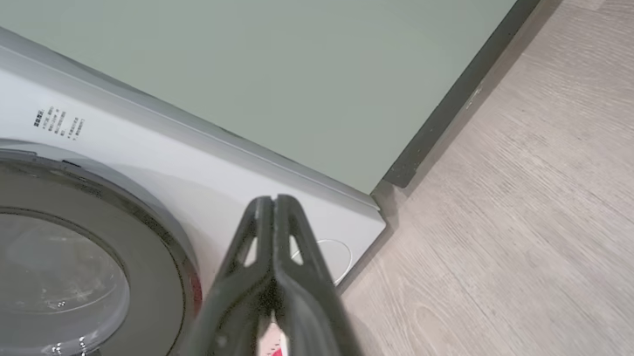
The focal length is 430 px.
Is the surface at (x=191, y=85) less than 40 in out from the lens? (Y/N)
Y

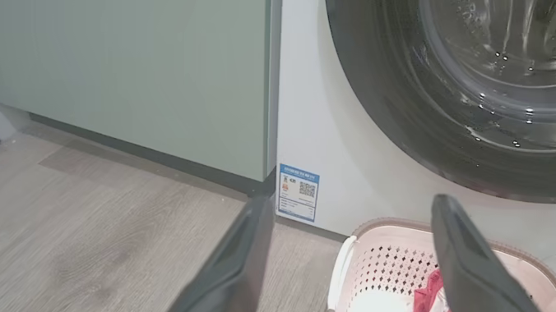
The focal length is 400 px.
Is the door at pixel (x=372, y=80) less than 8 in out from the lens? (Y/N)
N

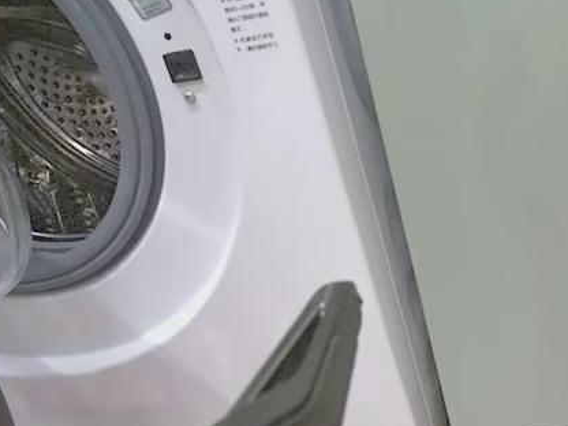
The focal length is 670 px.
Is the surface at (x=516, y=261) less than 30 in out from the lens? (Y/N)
Y

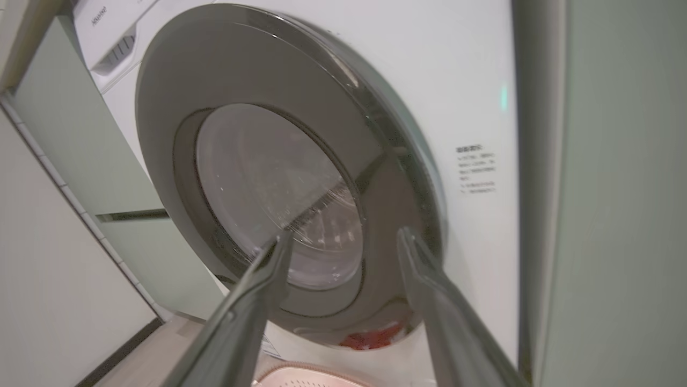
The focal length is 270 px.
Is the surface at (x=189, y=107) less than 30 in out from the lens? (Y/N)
Y

